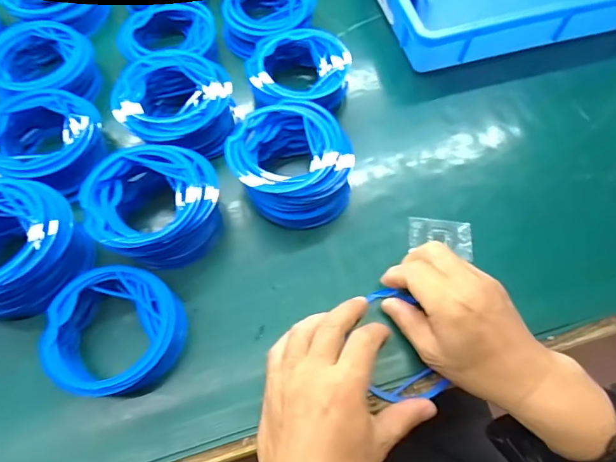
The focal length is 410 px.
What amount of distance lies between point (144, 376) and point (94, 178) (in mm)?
173

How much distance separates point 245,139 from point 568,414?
1.087 ft

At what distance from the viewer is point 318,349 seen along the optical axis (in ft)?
1.001

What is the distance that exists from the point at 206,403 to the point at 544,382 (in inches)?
9.83

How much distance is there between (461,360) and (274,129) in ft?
0.865

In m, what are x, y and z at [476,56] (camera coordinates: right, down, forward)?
(0.194, -0.200, 0.470)

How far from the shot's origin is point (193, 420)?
1.061ft

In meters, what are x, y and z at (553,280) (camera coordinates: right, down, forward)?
(0.229, 0.046, 0.380)

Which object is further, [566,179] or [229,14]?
[229,14]

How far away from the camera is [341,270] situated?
0.376m

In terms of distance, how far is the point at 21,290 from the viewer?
32.5 centimetres

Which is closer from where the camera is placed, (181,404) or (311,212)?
(181,404)

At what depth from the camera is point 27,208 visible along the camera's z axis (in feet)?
1.122

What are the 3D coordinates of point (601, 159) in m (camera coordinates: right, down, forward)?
(0.314, -0.076, 0.436)

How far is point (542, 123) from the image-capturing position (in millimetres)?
450

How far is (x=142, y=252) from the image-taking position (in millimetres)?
356

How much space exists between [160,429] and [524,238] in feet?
1.192

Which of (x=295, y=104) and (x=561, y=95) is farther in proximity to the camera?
(x=561, y=95)

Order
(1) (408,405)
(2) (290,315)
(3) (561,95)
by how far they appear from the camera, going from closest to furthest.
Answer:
(1) (408,405) < (2) (290,315) < (3) (561,95)

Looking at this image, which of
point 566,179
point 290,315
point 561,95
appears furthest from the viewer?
point 561,95

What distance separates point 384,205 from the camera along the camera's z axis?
401mm

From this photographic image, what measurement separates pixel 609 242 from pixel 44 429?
1.687ft

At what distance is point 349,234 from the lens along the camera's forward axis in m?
0.389
